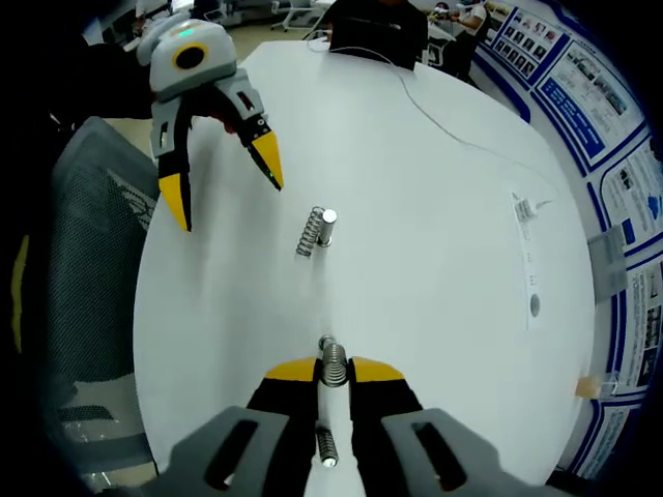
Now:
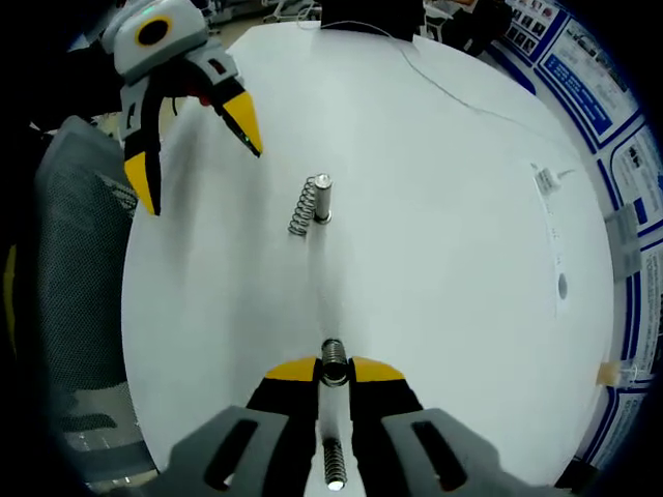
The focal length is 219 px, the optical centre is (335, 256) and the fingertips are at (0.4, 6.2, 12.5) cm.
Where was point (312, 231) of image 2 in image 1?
[315, 252]
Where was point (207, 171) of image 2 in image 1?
[223, 187]
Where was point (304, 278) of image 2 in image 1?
[307, 290]
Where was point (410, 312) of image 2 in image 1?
[395, 321]
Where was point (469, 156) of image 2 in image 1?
[453, 189]
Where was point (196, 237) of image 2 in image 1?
[211, 249]
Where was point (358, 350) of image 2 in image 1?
[353, 351]
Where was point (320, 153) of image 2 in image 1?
[325, 178]
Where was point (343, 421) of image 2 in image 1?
[342, 421]
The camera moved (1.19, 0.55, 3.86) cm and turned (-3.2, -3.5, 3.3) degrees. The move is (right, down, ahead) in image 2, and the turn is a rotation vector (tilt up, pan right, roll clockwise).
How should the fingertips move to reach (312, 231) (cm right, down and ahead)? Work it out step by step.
Match in image 1: (315, 252)
Lens distortion: small
Without the rotation = (315, 252) rotated by (3.2, 3.5, -3.3) degrees = (328, 241)
Disparity in x = 328 - 312 = 16 px
Pixels from centre = 328 - 335 = -7 px
Depth = (focal length · move right - pixels from centre · move ahead) / disparity = (219 · 1.19 - (-7) · 3.86) / 16 = (260.61 - (-27.02)) / 16 = 287.63 / 16 = 18.0 cm
Right of the camera = (x - centre x) · depth / focal length = (312 - 335) · 18.0 / 219 = -1.9 cm
Down from the camera = (y - centre y) · depth / focal length = (231 - 256) · 18.0 / 219 = -2.1 cm
Offset = (right, down, depth) - fingertips = (-1.9, -2.1, 18.0) - (0.4, 6.2, 12.5) = (-2.3, -8.3, 5.5) cm
Between the fingers? no
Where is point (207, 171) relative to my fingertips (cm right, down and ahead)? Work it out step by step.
Match in image 1: (223, 187)
Lens distortion: too large to triangulate
Estimated depth ≈ 18.7 cm
Right of the camera ≈ -13.3 cm
Down from the camera ≈ -8.8 cm
Offset = (right, down, depth) - fingertips = (-13.3, -8.8, 18.7) - (0.4, 6.2, 12.5) = (-13.7, -15.0, 6.2) cm
Between the fingers? no
